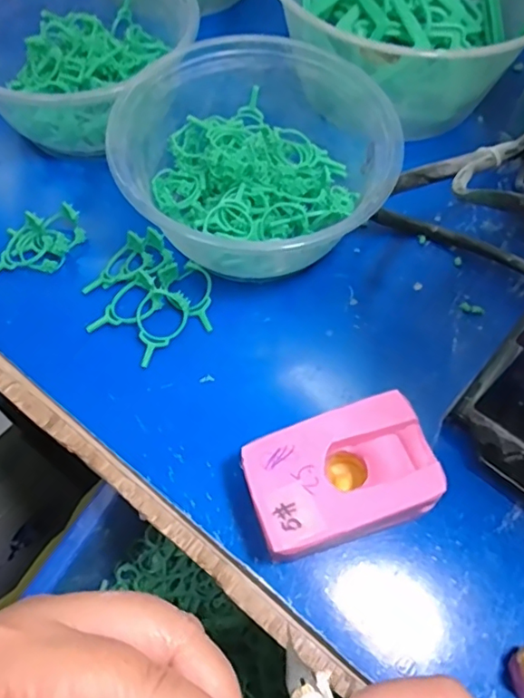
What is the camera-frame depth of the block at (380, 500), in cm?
22.8
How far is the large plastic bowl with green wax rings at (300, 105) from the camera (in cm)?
29.2
